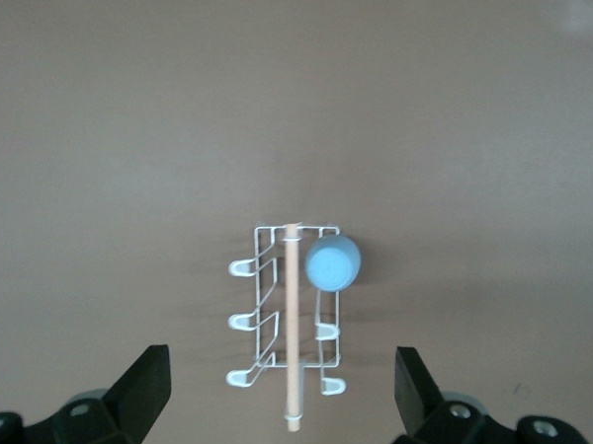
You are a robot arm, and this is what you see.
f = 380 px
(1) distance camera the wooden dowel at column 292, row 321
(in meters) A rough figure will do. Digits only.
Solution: 0.45
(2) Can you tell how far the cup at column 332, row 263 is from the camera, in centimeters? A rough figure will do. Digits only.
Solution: 46
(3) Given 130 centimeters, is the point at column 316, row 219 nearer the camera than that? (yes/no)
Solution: Yes.
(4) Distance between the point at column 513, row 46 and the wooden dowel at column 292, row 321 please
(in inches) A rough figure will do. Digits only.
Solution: 21
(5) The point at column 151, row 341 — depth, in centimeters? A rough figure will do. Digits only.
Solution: 64
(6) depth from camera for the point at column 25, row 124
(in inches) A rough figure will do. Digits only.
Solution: 25
